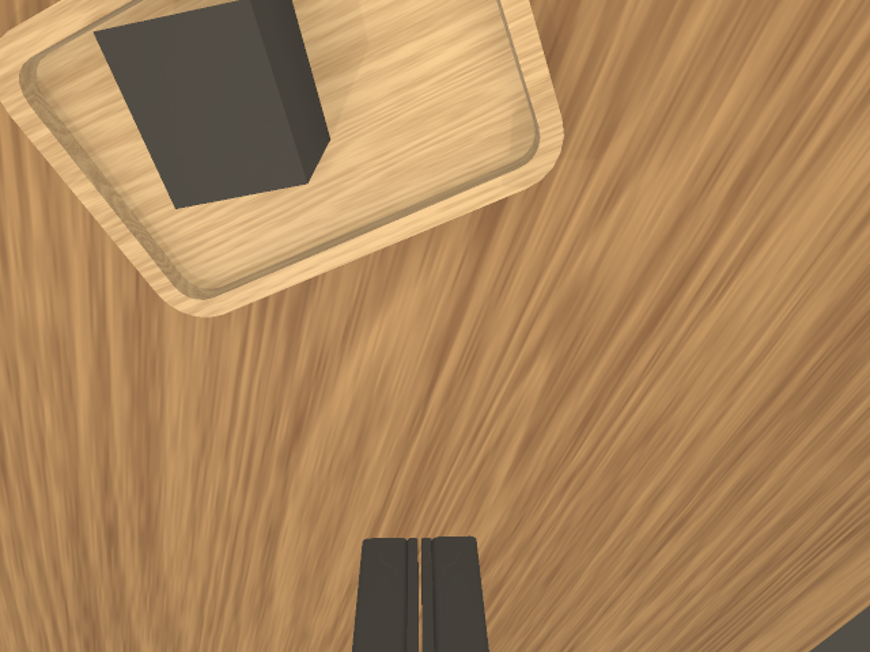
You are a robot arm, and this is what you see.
Operator: How much space is there between your fingertips and the surface at x=272, y=495? Reply in plain English.
Robot: From the end effector fingertips to the surface at x=272, y=495 it is 18.0 cm.
Operator: What lateral offset separates the tray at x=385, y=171 from the gripper's fingertips? Reply in plain English.
Robot: For the fingers to line up with the tray, the hand should shift 1.0 cm left.
Operator: Estimate the left/right move needed to align the gripper with the block. Reply in plain English.
Robot: I need to move sideways to line up with the block, and the move is 4.5 cm left.
Operator: Which is nearer to the fingertips of the gripper, the surface at x=547, y=548 or the surface at x=734, y=112? Reply in plain English.
Robot: Between the surface at x=547, y=548 and the surface at x=734, y=112, the closer to the fingers is the surface at x=734, y=112.
